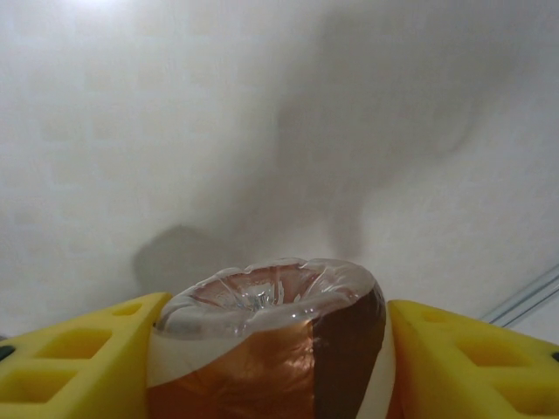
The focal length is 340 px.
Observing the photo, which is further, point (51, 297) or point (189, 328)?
point (51, 297)

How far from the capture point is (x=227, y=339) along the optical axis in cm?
6.3

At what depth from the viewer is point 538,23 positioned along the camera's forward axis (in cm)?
37.3

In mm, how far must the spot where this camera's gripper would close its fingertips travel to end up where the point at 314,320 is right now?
33

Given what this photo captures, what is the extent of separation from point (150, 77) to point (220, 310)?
313 millimetres

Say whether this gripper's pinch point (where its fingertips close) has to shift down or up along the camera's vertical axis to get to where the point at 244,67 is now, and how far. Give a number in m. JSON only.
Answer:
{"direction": "up", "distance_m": 0.169}

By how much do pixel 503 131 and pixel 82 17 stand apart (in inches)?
19.37

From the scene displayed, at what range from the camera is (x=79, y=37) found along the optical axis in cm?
30.0

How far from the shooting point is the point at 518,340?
69 mm

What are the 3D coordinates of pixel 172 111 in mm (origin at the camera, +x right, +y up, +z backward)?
(-108, 99, -348)

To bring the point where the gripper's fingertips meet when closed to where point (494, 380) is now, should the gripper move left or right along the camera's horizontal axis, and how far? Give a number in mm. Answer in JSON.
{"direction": "right", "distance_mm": 36}

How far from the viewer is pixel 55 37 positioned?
0.296m

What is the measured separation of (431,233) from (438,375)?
501 millimetres

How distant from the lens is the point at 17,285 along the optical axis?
1.382ft

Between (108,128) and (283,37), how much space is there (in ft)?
0.648

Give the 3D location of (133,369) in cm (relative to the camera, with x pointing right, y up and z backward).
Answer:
(-3.0, -3.3, -7.0)

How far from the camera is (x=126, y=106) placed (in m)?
0.337

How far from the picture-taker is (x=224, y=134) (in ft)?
1.221

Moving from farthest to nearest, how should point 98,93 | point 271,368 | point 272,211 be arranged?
1. point 272,211
2. point 98,93
3. point 271,368

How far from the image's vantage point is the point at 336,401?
0.209 feet

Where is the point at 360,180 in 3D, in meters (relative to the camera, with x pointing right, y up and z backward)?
(0.105, 0.036, -0.439)

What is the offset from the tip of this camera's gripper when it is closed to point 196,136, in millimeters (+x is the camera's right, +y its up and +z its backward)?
(-88, 106, -272)

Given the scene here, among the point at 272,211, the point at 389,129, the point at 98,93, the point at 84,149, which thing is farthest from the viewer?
the point at 272,211

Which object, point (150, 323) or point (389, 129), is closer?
point (150, 323)

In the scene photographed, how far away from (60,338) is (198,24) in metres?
0.311

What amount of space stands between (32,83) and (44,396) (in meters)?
0.343

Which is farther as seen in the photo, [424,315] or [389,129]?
[389,129]
